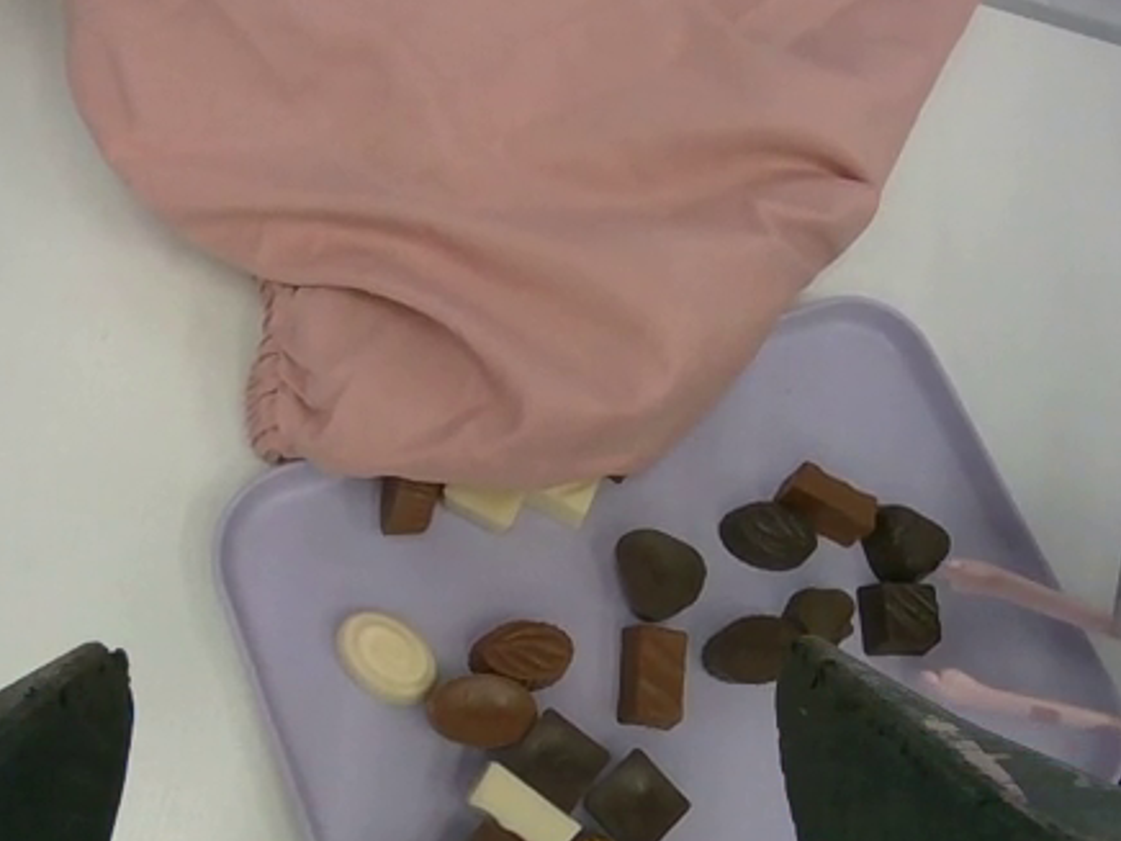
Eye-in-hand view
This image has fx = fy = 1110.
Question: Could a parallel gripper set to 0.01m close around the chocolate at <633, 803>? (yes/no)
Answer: no

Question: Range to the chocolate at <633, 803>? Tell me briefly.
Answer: Depth: 0.371m.

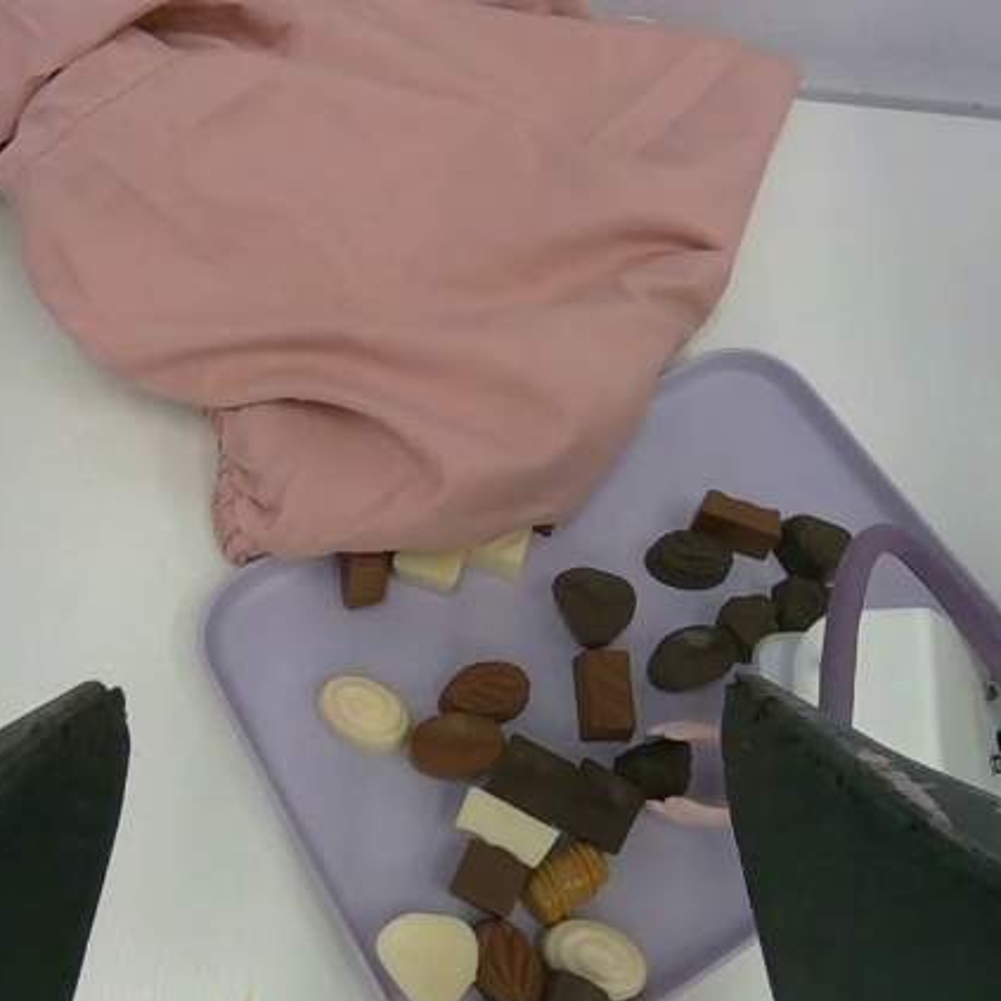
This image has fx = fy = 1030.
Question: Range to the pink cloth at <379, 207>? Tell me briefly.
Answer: Depth: 0.457m.

